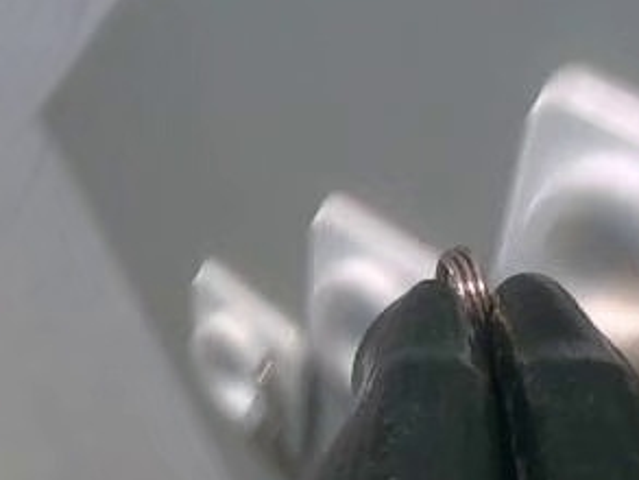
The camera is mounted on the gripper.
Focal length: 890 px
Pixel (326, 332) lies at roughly 18.1 centimetres from the camera.
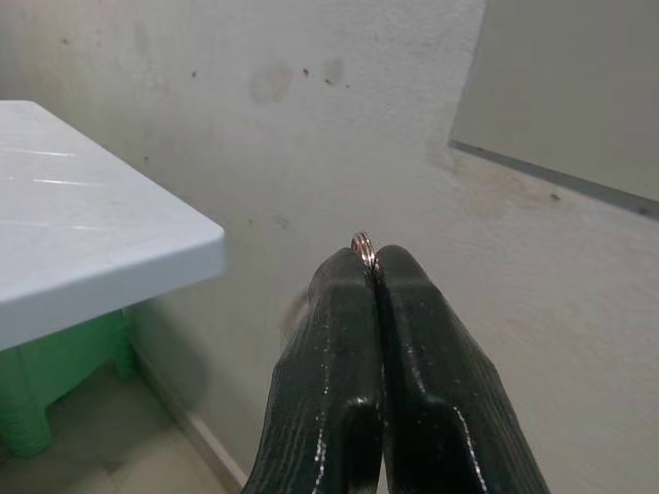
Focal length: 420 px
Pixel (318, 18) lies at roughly 41.0 centimetres from the camera.
